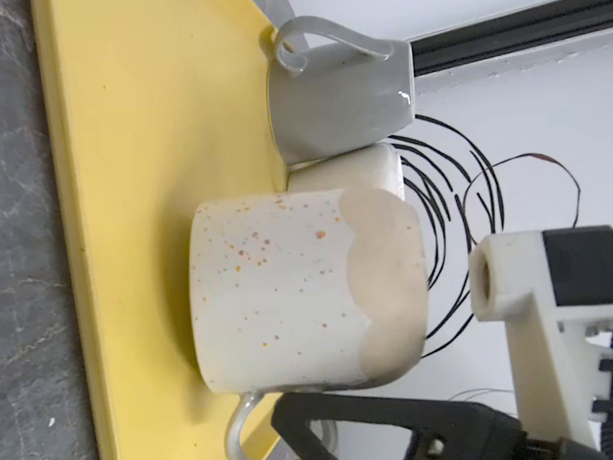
nearer of the cream speckled ceramic mug near (302, 295) and pixel (553, 176) - The cream speckled ceramic mug near (302, 295)
pixel (76, 115) observed depth - 17cm
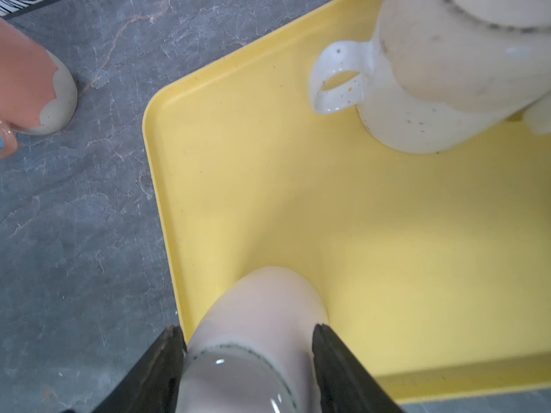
nearer of pixel (156, 80) and the cream speckled mug near (426, 89) - The cream speckled mug near (426, 89)
pixel (61, 381) observed depth - 21cm
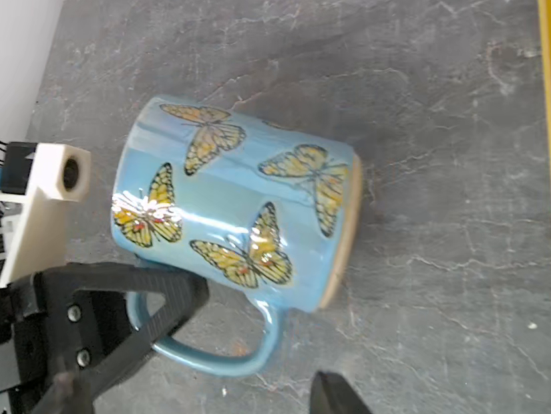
nearer of the blue butterfly mug near (232, 213) and pixel (526, 72) - The blue butterfly mug near (232, 213)
pixel (95, 354) observed depth - 23cm
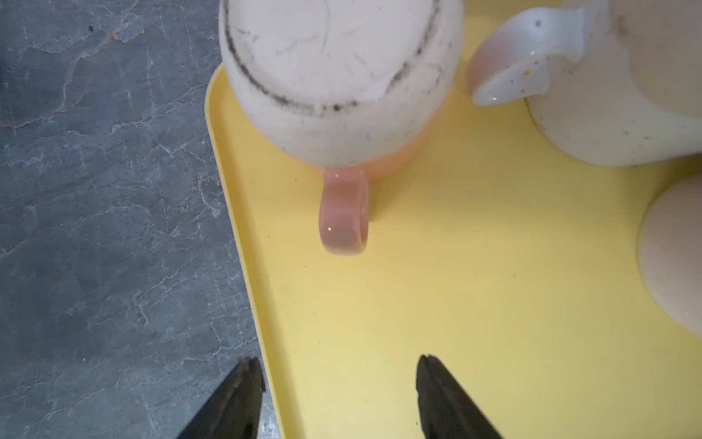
nearer of the peach mug near (338, 57) and the yellow tray near (451, 306) - The peach mug
pixel (565, 362) observed depth - 16cm
